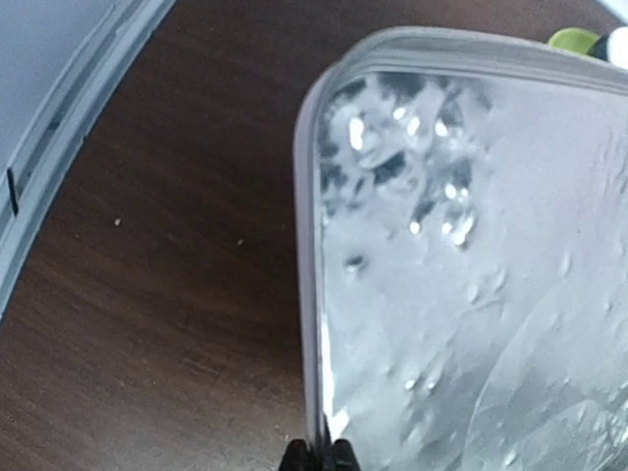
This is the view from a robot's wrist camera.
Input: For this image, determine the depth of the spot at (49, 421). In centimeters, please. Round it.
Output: Roughly 21 cm from the viewpoint.
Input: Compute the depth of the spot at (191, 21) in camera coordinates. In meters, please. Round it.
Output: That's 0.27 m.
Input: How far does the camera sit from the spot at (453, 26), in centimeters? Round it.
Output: 32 cm or so.
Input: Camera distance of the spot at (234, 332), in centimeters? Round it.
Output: That's 24 cm.
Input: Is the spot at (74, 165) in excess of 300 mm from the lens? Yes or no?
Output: No
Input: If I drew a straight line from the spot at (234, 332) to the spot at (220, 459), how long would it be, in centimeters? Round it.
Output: Approximately 7 cm.
